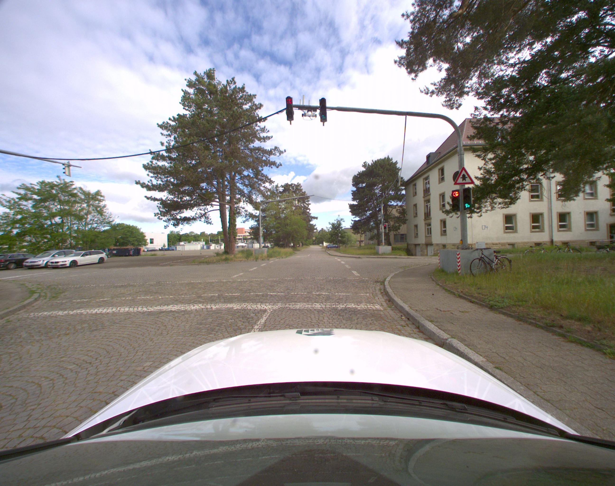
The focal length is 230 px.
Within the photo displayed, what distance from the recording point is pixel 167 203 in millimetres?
21597

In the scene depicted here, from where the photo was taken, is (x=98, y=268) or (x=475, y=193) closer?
(x=475, y=193)

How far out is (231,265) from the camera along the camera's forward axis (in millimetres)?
18456

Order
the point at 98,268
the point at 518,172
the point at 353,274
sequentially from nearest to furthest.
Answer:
the point at 353,274 < the point at 518,172 < the point at 98,268

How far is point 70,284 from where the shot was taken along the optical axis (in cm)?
1110

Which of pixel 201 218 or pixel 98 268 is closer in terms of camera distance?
pixel 98 268

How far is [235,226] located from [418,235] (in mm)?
28821

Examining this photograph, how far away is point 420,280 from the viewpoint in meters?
8.46

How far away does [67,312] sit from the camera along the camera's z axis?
237 inches

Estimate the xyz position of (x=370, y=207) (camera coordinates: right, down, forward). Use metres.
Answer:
(10.19, -5.83, 39.66)

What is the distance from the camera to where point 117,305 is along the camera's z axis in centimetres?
647

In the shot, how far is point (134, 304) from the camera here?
6.55 metres

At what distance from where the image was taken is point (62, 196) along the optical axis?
29.2 metres

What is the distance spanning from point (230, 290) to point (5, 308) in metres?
5.85

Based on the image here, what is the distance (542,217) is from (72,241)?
181ft

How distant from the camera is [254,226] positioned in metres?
61.6

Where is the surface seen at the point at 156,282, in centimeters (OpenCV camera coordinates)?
(-715, 186, 1056)

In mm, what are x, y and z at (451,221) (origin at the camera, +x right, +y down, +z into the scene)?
(17310, -2485, 28559)

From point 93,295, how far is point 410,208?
1659 inches

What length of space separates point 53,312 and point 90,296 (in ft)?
7.48

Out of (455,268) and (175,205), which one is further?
(175,205)

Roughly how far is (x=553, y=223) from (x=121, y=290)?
127 ft

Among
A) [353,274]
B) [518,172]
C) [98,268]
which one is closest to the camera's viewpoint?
[353,274]
